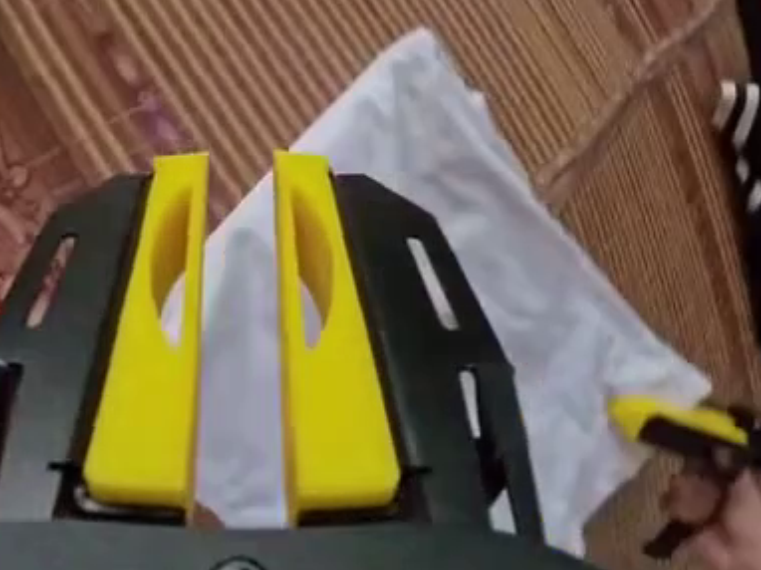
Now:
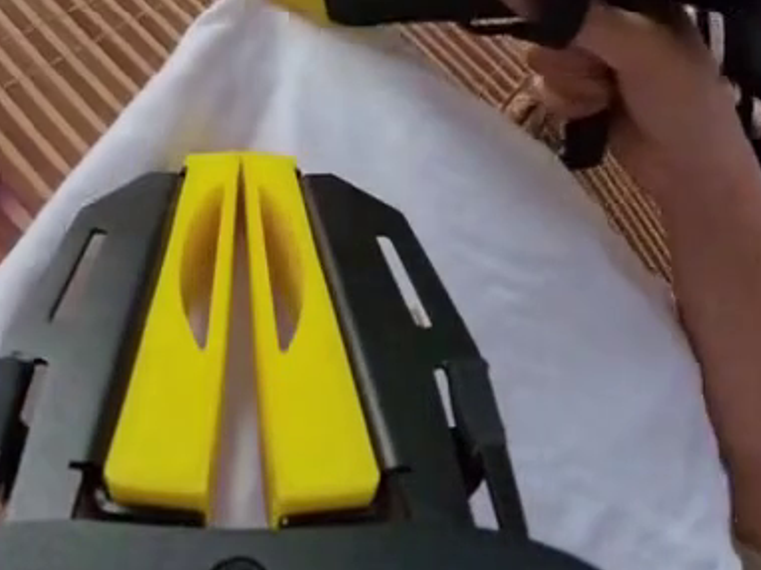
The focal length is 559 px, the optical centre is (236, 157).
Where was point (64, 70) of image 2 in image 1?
[249, 105]
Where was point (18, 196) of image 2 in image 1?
[214, 198]
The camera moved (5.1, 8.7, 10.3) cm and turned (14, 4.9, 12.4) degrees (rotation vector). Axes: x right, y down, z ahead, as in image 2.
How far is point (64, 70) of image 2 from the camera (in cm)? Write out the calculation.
In image 1: (249, 105)
Lens distortion: small
Corrected for the turn = (249, 105) rotated by (-14, -4.9, -12.4) degrees = (205, 245)
Parallax in y = 245 - 70 = 175 px
Pixels from centre = 245 - 157 = 88 px
Depth = (focal length × move down - pixels from centre × move ahead) / parallax = (559 × 8.7 - 88 × 10.3) / 175 = (4863.3 - 906.4) / 175 = 3956.9 / 175 = 22.6 cm
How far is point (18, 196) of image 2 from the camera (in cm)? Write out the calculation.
In image 1: (214, 198)
Lens distortion: too large to triangulate
Depth ≈ 18.7 cm
